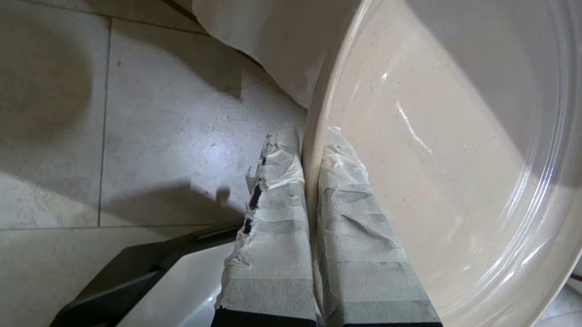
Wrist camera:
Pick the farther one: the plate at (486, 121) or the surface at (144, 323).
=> The surface at (144, 323) is the farther one.
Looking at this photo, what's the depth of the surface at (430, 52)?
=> Approximately 17.1 cm.
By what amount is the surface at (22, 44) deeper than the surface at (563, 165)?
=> The gap is 33.0 cm.
